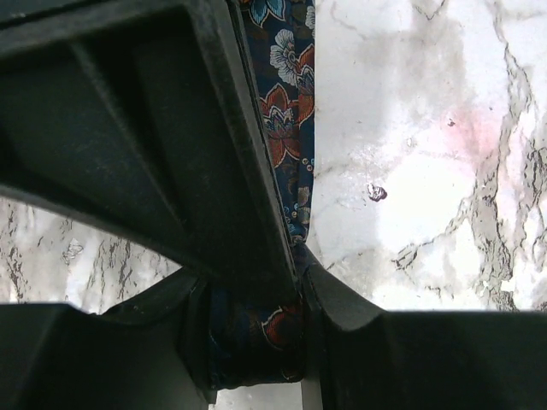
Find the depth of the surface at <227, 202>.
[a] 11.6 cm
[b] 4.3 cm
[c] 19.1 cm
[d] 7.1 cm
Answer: d
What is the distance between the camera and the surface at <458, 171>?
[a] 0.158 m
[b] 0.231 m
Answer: a
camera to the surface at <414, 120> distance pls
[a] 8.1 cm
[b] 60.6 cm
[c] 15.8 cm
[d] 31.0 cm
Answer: c
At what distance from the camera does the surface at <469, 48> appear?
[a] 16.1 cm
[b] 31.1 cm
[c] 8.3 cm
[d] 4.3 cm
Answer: a
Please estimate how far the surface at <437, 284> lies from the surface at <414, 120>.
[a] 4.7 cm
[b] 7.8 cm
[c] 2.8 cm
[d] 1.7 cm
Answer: b
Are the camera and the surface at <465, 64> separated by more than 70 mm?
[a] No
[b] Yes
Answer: b
